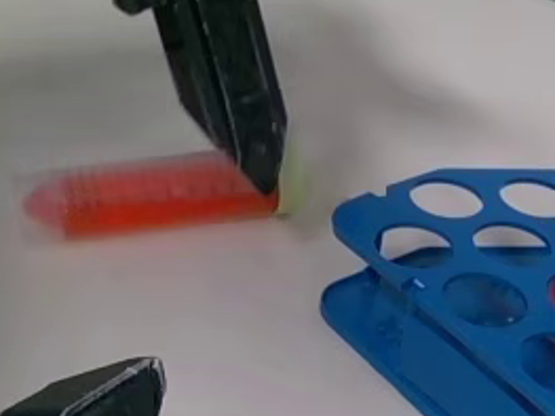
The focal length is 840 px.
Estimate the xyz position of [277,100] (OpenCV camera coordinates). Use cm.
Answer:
(0.1, -4.1, 33.2)

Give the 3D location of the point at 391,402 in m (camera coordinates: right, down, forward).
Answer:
(0.041, 0.068, 0.287)

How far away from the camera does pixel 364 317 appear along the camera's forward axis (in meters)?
0.317

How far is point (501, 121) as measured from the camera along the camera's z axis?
1.529ft

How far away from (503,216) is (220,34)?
0.403 feet

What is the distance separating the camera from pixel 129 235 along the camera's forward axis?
1.164 ft

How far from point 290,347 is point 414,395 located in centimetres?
5.1

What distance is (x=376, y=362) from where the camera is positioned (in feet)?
0.979

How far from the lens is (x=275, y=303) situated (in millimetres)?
327

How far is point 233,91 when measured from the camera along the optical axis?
32.2 cm

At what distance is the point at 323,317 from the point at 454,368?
7.2cm

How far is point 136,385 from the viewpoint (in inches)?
3.49

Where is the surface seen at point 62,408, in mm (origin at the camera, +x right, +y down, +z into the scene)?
(-19, 18, 76)

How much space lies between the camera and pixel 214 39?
0.314 m

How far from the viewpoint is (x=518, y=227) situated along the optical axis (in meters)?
0.306

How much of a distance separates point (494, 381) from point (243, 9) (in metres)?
0.161

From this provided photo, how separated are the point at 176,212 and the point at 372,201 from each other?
0.086m
